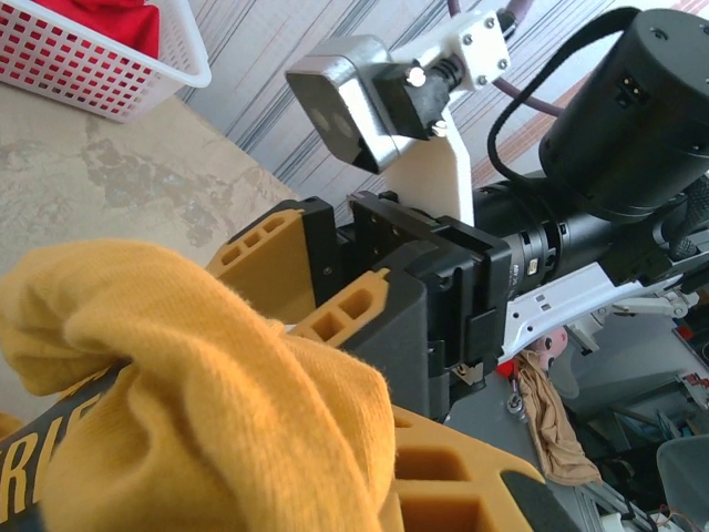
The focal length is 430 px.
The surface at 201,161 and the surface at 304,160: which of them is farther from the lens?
The surface at 304,160.
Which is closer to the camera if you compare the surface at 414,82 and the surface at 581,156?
The surface at 414,82.
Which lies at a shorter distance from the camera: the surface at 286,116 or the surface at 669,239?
The surface at 669,239.
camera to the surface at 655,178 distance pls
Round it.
About 16 cm.
